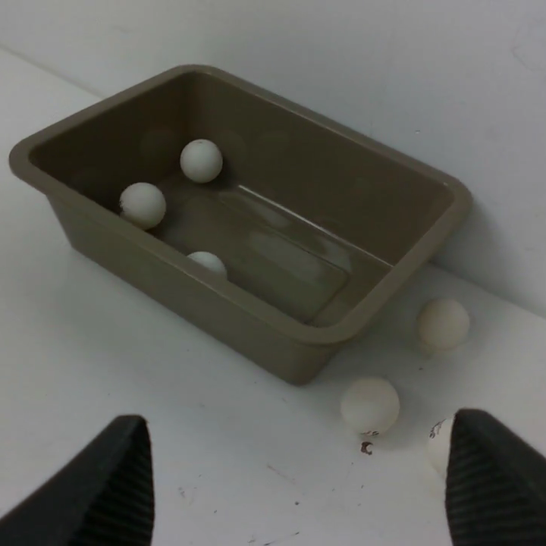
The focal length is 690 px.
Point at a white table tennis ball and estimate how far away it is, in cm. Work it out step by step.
Location: (199, 154)
Opposite edges: (192, 142), (211, 180)
Size in the image = sqrt((211 - 192)**2 + (180 - 142)**2) = 42 px
Real size ~ 3.9 cm
Distance from the camera = focal length * real size / size in the image = 690 * 3.9 / 42 = 64.1 cm
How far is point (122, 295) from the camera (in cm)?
54.9
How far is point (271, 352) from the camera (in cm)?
47.1
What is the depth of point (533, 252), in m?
0.561
